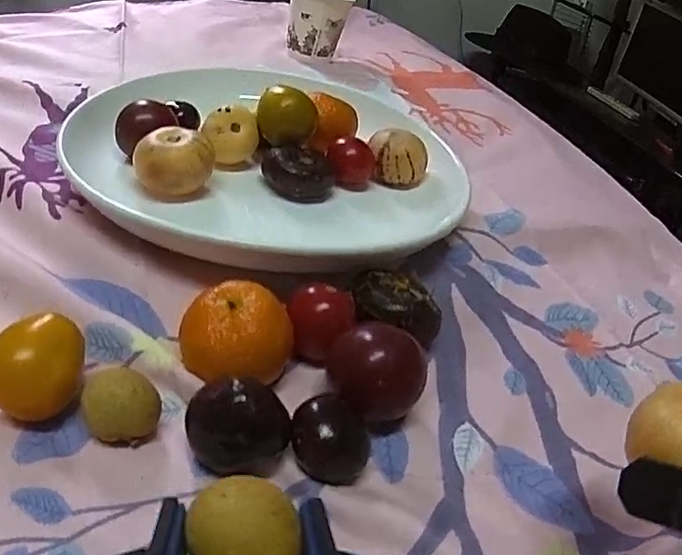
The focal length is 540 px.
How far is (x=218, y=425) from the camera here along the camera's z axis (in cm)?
16.8

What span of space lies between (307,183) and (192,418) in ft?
0.591

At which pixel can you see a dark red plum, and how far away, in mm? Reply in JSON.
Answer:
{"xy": [145, 124], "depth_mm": 308}

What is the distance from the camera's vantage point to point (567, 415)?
0.244m

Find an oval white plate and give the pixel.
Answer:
(267, 230)

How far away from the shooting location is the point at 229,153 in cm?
32.6

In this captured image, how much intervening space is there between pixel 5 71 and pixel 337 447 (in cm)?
50.9

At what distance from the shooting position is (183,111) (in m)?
0.344

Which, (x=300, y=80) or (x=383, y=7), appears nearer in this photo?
(x=300, y=80)

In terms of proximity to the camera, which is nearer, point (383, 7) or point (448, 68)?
point (448, 68)

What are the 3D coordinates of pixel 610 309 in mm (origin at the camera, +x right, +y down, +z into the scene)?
(176, 13, 322)

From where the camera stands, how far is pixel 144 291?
240 mm

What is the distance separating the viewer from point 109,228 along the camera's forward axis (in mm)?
263

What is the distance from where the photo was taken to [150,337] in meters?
0.219

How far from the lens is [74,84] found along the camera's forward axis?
0.433 meters

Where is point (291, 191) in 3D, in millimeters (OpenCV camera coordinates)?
(-28, -51, 318)

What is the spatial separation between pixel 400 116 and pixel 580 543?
321 millimetres

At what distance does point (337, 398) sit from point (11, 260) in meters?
0.175

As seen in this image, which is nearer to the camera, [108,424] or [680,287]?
[108,424]
